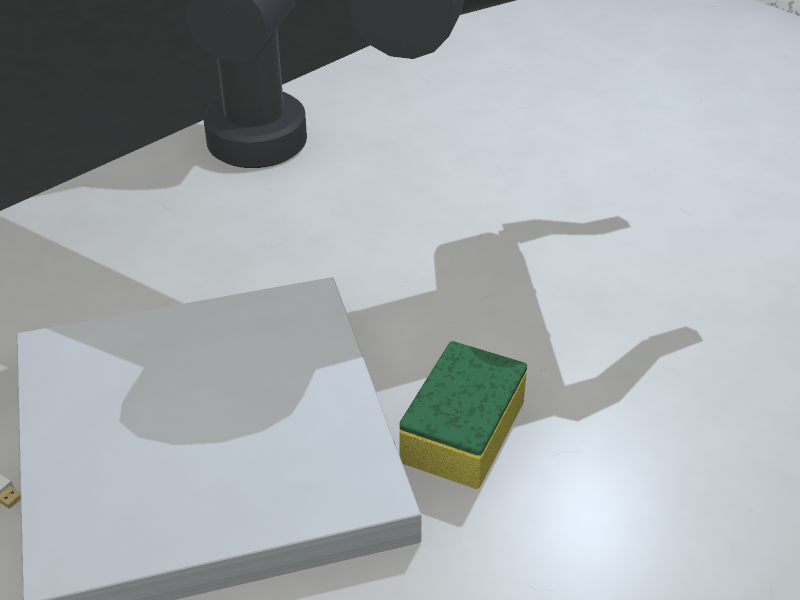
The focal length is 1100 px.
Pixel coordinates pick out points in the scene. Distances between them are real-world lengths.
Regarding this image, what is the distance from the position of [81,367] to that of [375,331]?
222 millimetres

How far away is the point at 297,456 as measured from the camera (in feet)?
2.38

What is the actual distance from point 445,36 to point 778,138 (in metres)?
0.47

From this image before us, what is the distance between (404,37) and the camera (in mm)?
746

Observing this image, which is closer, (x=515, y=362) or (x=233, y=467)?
(x=233, y=467)

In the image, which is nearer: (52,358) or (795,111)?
(52,358)

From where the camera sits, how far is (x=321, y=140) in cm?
107.3

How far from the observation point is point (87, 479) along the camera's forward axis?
71.1cm

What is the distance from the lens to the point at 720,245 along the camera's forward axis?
0.94 meters

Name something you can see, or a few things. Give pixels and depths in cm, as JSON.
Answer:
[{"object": "box", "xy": [203, 448], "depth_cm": 73.1}]

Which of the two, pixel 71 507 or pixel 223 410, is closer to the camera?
pixel 71 507

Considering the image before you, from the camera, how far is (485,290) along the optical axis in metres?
0.90

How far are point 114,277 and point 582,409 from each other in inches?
15.69

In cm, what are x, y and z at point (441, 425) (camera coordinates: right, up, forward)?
(2.7, -8.3, 73.1)

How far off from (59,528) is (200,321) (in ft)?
0.66

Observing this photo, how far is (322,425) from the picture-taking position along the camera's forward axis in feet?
2.45

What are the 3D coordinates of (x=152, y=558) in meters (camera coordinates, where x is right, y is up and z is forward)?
(-0.149, -0.156, 0.664)

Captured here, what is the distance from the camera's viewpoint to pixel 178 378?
781 millimetres
